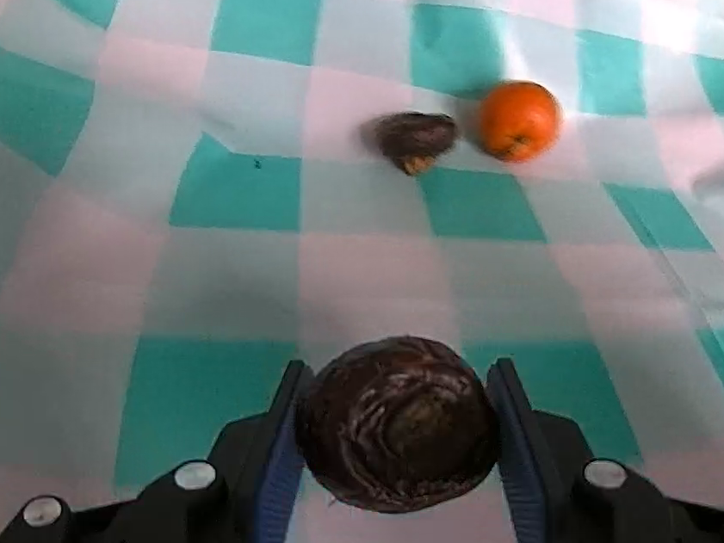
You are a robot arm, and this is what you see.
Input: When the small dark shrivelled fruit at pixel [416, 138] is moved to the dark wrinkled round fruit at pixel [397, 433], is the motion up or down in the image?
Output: down
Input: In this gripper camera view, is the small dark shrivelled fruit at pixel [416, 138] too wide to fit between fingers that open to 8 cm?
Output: nope
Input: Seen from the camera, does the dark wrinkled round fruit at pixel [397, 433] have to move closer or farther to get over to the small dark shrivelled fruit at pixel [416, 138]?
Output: farther
